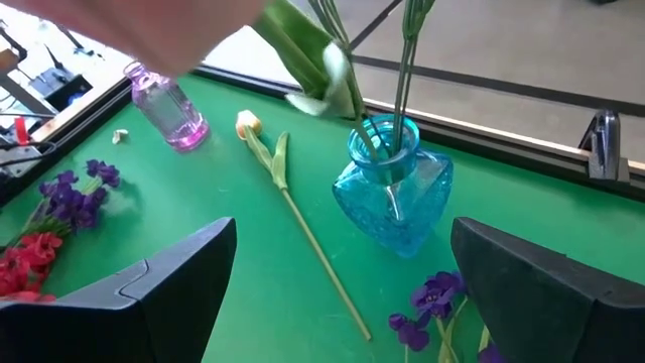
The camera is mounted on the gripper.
How far off is the pale tulip located at (250, 122) from the pink bottle located at (165, 106) (m)? Answer: roughly 0.114 m
Would you mind estimating how wide the pink bottle located at (165, 106) is (m)? Answer: roughly 0.060 m
What's the camera depth reading for the blue vase located at (397, 197) (m)? Answer: roughly 0.214 m
